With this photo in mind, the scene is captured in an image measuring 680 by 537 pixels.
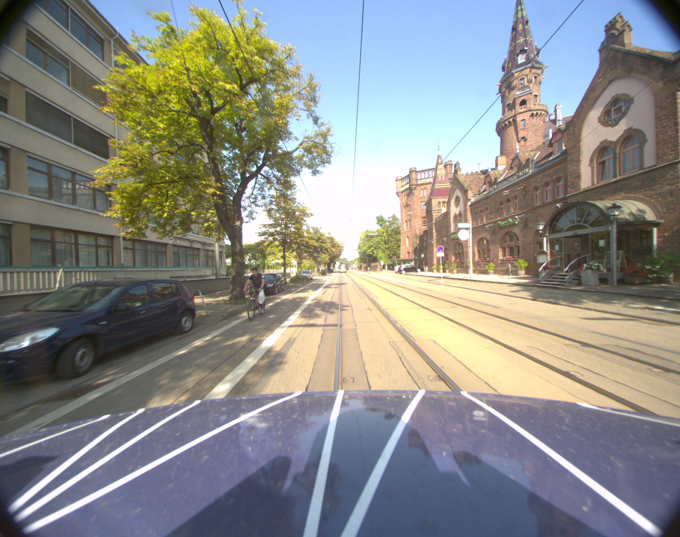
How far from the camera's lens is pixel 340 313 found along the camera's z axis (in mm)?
8993

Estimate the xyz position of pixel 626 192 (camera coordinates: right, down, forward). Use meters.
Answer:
(14.34, -3.95, 12.02)

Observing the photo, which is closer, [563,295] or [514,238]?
[563,295]

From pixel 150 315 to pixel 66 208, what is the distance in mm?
18057

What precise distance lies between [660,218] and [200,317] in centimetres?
2006

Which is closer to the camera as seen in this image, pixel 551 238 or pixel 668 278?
pixel 668 278

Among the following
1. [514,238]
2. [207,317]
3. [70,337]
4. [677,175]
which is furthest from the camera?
[514,238]

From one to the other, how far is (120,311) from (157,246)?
2336cm

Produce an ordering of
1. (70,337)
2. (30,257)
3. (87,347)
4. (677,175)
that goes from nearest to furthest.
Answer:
(70,337)
(87,347)
(677,175)
(30,257)

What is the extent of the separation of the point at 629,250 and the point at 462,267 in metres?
16.9

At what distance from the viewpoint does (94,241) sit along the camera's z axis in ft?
58.8

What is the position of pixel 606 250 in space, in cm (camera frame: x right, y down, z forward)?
(1457, -112, 1313)

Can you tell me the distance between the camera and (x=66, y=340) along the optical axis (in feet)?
12.2

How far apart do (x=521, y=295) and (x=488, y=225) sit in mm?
14760

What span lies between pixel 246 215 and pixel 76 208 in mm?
12652

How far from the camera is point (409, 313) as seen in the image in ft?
27.3

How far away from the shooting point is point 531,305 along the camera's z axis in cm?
987

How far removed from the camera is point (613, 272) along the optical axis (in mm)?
10844

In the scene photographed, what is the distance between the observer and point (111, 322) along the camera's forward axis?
14.5 feet

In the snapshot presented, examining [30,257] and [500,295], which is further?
[30,257]

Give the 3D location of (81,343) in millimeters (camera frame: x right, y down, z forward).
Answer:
(-4189, 1168, 3847)

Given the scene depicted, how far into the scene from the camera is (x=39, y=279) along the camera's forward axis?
14214mm

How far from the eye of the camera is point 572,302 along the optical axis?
958cm
